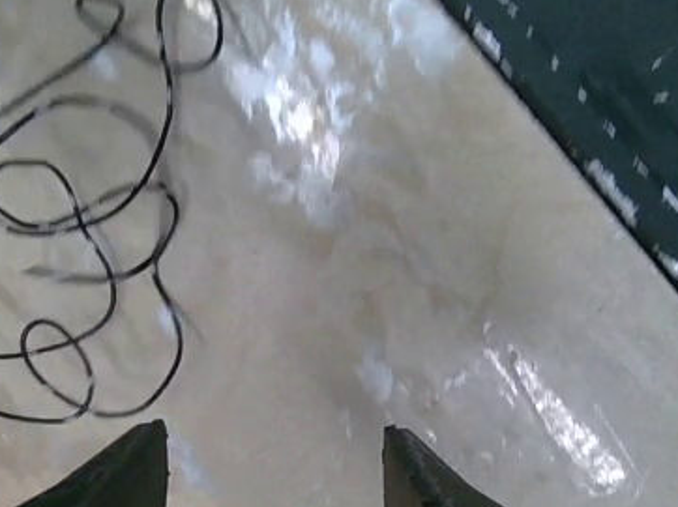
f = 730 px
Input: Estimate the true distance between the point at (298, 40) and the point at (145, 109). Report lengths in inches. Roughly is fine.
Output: approx. 2 inches
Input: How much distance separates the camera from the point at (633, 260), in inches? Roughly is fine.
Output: approx. 7 inches
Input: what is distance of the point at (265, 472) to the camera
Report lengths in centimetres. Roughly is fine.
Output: approx. 21 centimetres
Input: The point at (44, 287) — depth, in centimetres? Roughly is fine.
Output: approx. 21 centimetres
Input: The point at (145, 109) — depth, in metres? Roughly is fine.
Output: approx. 0.19 metres
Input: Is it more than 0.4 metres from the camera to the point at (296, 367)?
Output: no
